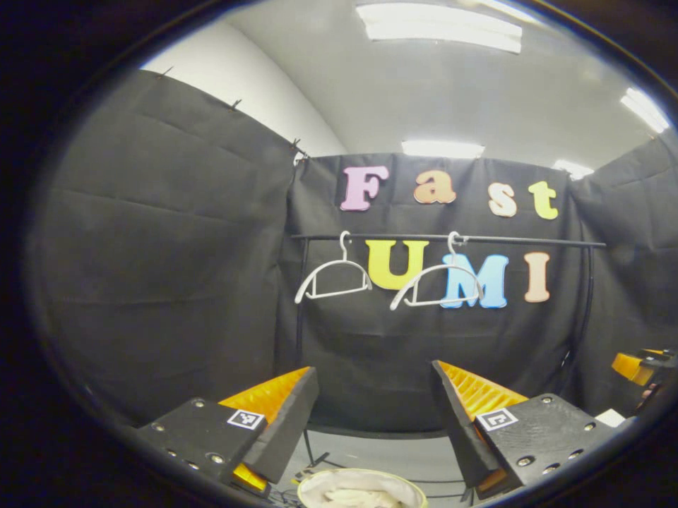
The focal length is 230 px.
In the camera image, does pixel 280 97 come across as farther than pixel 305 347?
Yes

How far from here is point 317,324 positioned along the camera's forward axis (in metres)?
1.152

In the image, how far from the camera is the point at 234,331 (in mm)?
969

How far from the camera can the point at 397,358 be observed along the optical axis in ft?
3.324

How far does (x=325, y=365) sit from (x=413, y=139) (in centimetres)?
298.2

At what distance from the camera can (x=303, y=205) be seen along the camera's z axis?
1321 millimetres

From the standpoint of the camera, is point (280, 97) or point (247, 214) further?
point (280, 97)

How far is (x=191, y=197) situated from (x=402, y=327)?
1.203 meters

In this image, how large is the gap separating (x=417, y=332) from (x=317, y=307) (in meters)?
0.541

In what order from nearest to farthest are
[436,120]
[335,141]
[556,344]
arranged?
1. [556,344]
2. [436,120]
3. [335,141]

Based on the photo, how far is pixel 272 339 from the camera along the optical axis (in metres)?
1.172

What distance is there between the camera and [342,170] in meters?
1.319

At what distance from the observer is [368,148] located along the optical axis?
2.910m

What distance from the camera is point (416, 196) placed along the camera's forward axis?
114.8 centimetres

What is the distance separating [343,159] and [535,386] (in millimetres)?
2034

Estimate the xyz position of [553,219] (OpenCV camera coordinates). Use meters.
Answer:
(1.214, -0.245, 0.840)

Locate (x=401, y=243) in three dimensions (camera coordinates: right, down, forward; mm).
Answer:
(319, -61, 1122)

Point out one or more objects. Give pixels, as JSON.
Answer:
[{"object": "black rail", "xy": [522, 240]}, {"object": "round laundry hamper", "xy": [363, 482]}, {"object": "grey floor", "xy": [381, 451]}]
